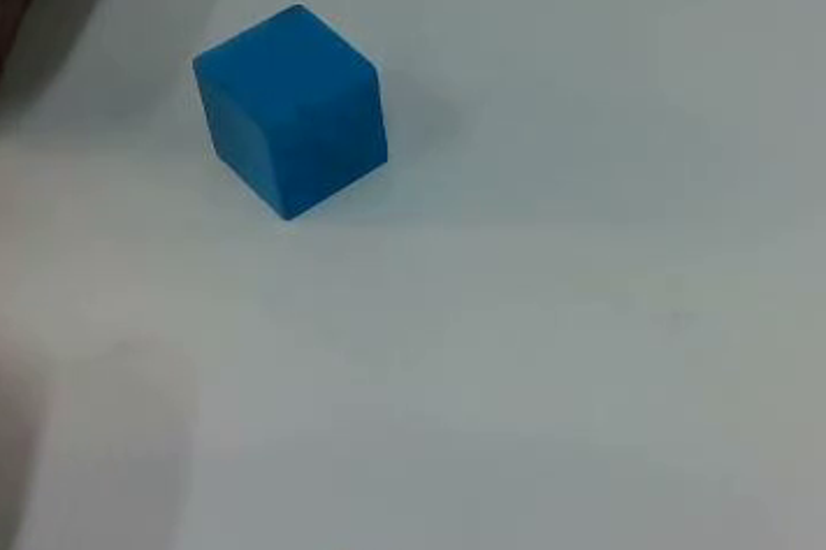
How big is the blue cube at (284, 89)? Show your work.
Actual span ~ 6.7 cm
Endpoints: (252, 28), (338, 189)
Apparent span = sqrt((338 - 252)**2 + (189 - 28)**2) = 183 px
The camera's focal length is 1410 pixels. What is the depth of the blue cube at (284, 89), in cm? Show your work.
Distance = focal length * actual span / apparent span = 1410 * 6.7 / 183 = 51.6 cm
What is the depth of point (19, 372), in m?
0.488
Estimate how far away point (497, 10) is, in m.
0.599
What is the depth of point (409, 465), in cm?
45.4
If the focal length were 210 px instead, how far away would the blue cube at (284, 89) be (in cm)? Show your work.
Distance = focal length * actual span / apparent span = 210 * 6.7 / 183 = 7.7 cm
